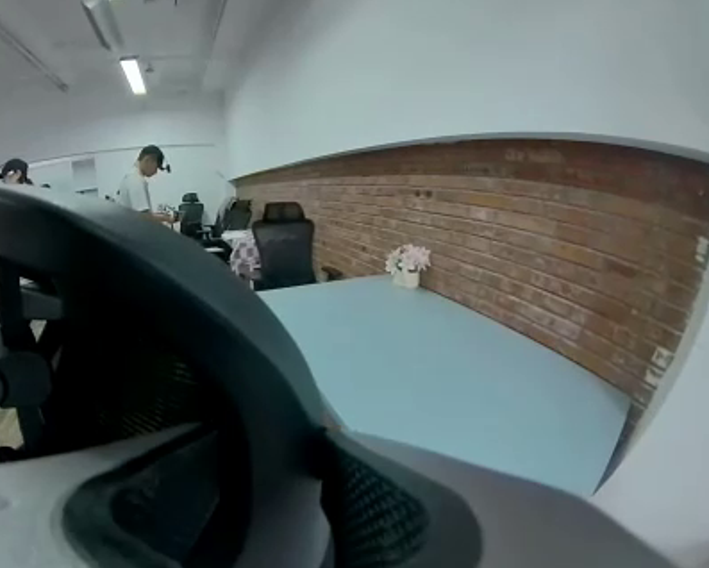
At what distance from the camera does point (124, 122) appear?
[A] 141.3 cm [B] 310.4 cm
B
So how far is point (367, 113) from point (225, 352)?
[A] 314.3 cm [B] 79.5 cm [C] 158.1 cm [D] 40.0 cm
C
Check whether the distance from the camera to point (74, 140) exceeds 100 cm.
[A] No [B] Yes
B
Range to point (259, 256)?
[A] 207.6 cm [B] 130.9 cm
A
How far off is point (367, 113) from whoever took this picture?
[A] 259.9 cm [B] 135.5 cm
B
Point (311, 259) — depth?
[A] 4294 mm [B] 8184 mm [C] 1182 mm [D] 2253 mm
D
